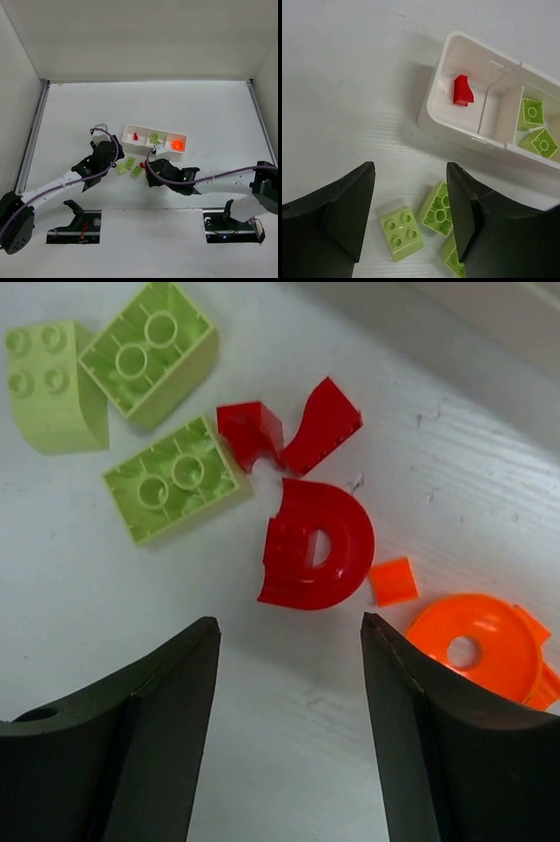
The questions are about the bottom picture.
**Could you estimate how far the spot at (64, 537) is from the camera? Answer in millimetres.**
Somewhere near 211 mm.

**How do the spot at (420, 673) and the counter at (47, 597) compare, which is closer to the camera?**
Pretty sure it's the spot at (420, 673).

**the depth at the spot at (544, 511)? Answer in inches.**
The spot at (544, 511) sits about 6.4 in away.

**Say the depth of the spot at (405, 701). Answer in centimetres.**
Somewhere near 8.2 cm.

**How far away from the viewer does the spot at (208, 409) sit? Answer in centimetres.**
About 19.2 cm from the camera.

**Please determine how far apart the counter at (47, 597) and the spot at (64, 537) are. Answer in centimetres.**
That's roughly 2.9 cm.

